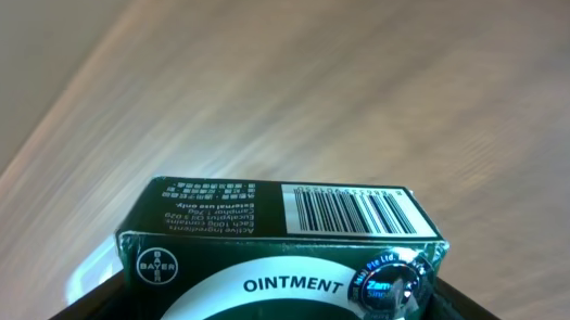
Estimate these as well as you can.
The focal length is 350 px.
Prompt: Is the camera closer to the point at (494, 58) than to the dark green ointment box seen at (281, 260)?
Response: No

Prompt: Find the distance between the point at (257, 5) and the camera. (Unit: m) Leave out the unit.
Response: 0.349

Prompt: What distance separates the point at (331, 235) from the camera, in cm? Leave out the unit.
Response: 6.9

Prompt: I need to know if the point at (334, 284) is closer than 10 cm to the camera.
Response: Yes

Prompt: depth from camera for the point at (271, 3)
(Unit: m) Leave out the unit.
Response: 0.343

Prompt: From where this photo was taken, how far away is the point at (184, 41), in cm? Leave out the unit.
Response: 38.7

